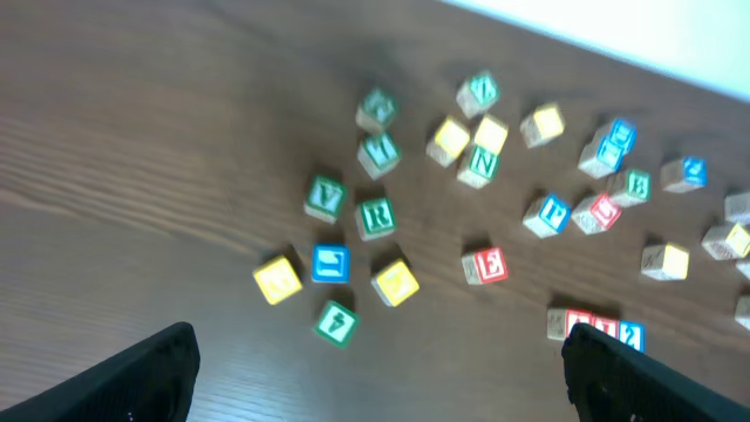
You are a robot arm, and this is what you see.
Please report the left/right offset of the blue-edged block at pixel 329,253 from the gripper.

Left: 4.2 cm.

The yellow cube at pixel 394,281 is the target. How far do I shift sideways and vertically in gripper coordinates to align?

Right: 1.5 cm, then down: 13.6 cm.

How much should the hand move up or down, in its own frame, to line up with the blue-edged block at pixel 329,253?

Down: 10.9 cm.

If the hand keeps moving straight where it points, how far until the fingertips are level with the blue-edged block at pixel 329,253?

Approx. 21.5 cm.

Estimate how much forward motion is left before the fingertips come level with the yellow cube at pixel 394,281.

Approx. 21.0 cm.

